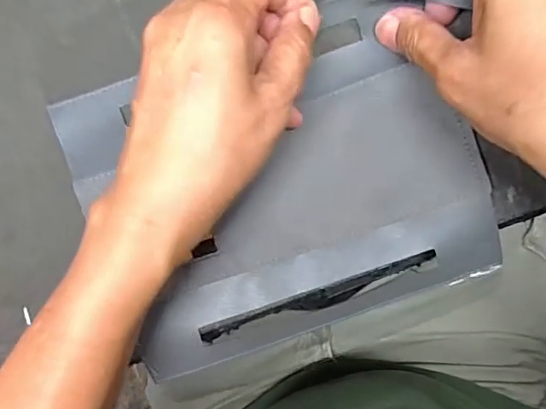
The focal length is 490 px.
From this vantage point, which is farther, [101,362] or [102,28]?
[102,28]

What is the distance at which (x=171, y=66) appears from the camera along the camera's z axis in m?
0.213

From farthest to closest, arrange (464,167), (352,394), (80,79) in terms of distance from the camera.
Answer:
(352,394) > (80,79) > (464,167)

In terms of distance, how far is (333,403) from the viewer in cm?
34.1

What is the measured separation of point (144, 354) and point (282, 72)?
0.589 feet

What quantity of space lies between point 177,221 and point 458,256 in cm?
16.2

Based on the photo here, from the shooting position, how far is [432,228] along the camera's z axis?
27.2 cm

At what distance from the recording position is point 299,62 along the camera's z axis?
9.42 inches

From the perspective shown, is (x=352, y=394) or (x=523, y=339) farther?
(x=523, y=339)

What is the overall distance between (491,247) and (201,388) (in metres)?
0.331

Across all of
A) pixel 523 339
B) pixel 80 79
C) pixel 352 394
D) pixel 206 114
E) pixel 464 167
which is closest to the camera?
pixel 206 114

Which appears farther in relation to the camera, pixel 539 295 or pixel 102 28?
pixel 539 295

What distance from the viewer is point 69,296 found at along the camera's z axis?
0.216m

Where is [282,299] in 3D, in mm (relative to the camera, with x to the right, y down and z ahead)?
(6, 56, 278)

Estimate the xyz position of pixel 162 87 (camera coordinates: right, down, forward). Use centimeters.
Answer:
(-4.7, -4.9, 21.4)

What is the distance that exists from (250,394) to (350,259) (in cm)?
25.7

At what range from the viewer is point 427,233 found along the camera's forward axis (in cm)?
27.2

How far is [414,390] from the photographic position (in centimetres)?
33.2

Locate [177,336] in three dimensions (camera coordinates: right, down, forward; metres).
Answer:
(-0.056, 0.079, 0.284)

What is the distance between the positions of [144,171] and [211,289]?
96 millimetres

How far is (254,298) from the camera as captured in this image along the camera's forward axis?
278 millimetres

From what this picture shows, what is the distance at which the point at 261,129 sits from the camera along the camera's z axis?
0.223 metres

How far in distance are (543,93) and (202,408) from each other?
0.418 meters
